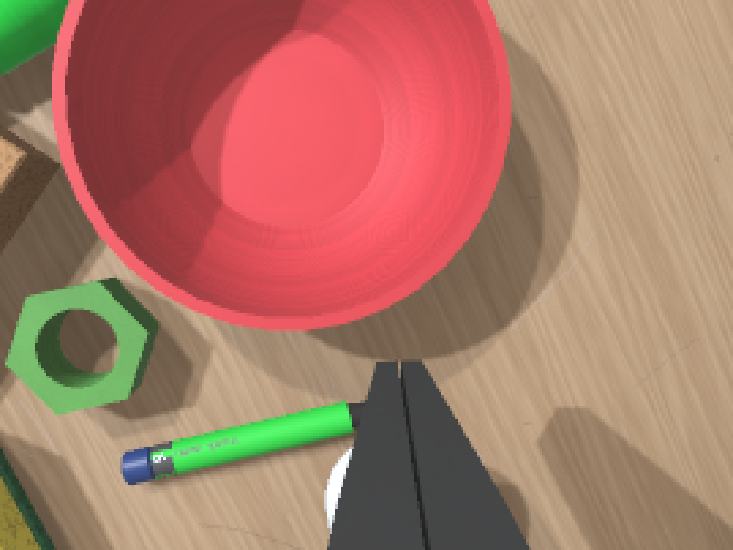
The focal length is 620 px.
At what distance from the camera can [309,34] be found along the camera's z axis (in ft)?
0.570

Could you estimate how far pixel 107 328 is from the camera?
0.574ft

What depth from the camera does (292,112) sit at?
0.573 feet

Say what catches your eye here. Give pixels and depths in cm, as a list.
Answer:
- nut [50, 360]: 16.4 cm
- bowl [282, 96]: 17.4 cm
- pen [241, 442]: 17.3 cm

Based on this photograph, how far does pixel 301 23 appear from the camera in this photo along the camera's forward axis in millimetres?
172

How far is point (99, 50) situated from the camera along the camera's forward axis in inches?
5.67

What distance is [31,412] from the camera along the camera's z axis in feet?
0.570

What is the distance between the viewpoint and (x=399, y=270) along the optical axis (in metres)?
0.156

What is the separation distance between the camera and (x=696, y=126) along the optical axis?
0.196m
